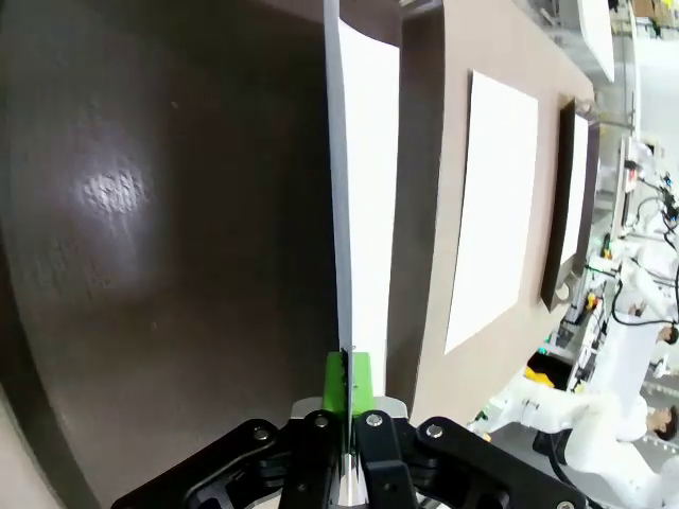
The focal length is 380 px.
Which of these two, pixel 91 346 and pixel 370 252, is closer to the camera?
pixel 91 346

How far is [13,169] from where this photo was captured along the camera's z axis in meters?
0.11

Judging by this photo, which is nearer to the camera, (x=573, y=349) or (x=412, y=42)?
(x=412, y=42)

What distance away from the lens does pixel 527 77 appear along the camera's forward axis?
16.46 inches

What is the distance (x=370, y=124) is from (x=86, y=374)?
0.22 metres

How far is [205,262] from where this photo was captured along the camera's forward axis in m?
0.19

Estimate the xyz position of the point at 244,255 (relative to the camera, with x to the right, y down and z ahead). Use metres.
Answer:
(-0.051, -0.003, 0.203)

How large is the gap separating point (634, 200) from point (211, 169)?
327.3cm

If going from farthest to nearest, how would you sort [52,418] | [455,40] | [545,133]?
[545,133]
[455,40]
[52,418]

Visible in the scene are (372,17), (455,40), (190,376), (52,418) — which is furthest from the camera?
(455,40)

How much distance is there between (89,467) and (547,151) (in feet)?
2.13

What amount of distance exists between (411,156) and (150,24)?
194 millimetres

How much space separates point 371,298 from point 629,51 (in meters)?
3.75

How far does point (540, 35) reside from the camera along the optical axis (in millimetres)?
432

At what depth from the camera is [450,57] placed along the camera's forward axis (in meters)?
0.29

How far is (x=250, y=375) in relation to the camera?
22.7cm

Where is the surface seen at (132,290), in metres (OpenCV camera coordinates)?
(-0.098, 0.014, 0.164)

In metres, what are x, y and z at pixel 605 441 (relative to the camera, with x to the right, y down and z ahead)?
(0.631, 0.432, 0.682)

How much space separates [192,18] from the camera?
0.480 feet

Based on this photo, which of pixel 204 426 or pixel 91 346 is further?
pixel 204 426

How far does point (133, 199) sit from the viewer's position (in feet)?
0.50

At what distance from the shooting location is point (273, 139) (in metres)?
0.20

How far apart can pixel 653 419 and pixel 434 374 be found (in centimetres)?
437.4
